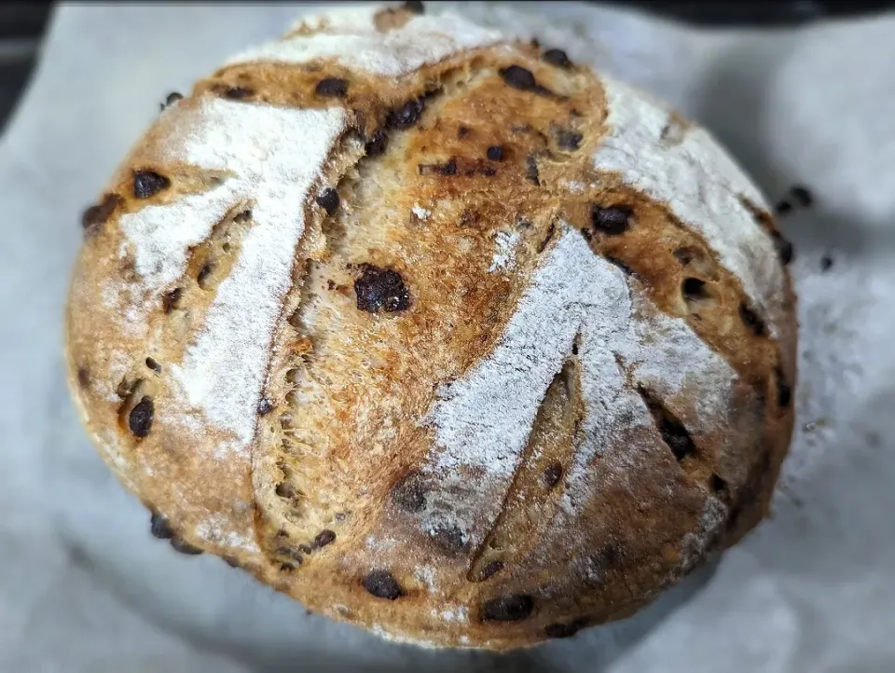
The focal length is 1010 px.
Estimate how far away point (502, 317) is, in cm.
27.7
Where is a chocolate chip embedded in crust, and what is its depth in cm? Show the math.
Position in the image: (380, 290)
Edge pixels: (354, 281), (409, 300)
Size in pixels = √((409 − 354)² + (300 − 281)²) = 58 px
Real size ≈ 1.6 cm
Depth = focal length × real size ÷ size in pixels = 1010 × 1.6 ÷ 58 = 27.9 cm
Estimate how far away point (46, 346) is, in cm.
39.2
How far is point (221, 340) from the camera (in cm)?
27.8
